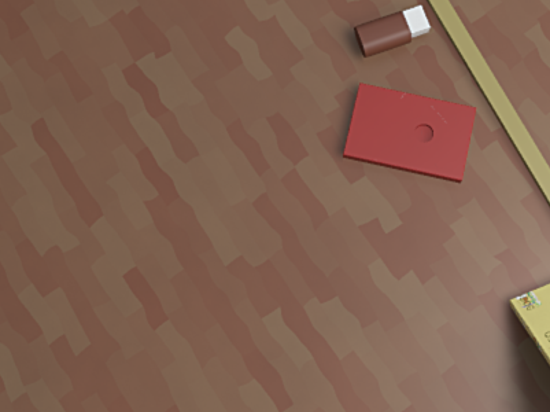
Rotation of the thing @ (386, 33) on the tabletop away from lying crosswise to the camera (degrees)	19
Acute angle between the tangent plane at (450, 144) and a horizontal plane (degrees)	0
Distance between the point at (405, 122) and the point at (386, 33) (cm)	6.4
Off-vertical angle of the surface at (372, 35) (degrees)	88
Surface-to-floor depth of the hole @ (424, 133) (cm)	0.4
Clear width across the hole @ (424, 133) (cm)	1.3
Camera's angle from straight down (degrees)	12
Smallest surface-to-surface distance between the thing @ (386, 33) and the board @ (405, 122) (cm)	1.9
